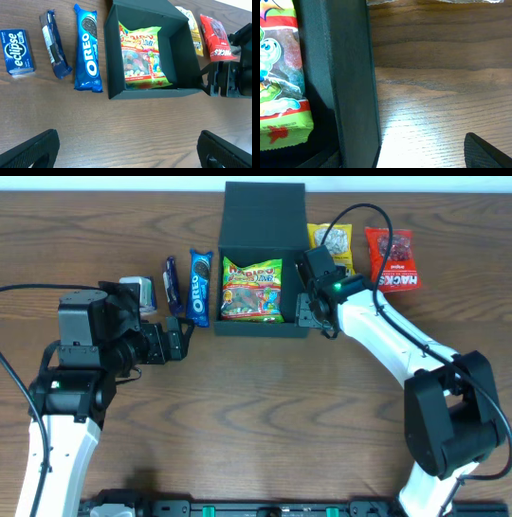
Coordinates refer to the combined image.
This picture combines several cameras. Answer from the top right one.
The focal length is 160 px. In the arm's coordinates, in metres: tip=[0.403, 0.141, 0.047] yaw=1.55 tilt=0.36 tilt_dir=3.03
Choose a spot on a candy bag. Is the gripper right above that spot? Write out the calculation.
Candy bag: at (275, 73)
Going straight down, the gripper lands at: (406, 119)
Offset right in the image: about -0.102 m
Offset up in the image: about 0.042 m
Image right, in the arm's axes = (cos(yaw), sin(yaw)) = (cos(1.55), sin(1.55)) = (0.021, 1.000)
Image up, in the arm's axes = (-sin(yaw), cos(yaw)) = (-1.000, 0.021)
Move = offset right * image right + offset up * image up = -0.102 * (0.021, 1.000) + 0.042 * (-1.000, 0.021) = (-0.044, -0.101) m
Goal = tip + move = (0.403, 0.141) + (-0.044, -0.101) = (0.359, 0.040) m
Distance to move = sqrt((-0.044)^2 + (-0.101)^2) = 0.110 m
Lined up (within 0.02 m)? 0.110 >= 0.02, so no
